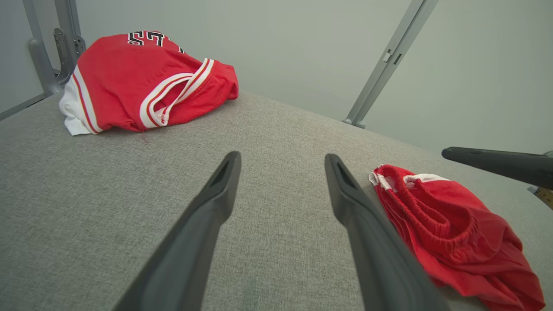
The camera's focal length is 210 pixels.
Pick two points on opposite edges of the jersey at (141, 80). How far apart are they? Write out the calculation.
Physical size: about 21.7 cm
Opposite edges: (63, 94), (230, 65)
Apparent size = sqrt((230 - 63)^2 + (94 - 65)^2) = 169 px
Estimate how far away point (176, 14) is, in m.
0.515
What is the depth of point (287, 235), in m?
0.191
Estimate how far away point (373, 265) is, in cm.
6.3
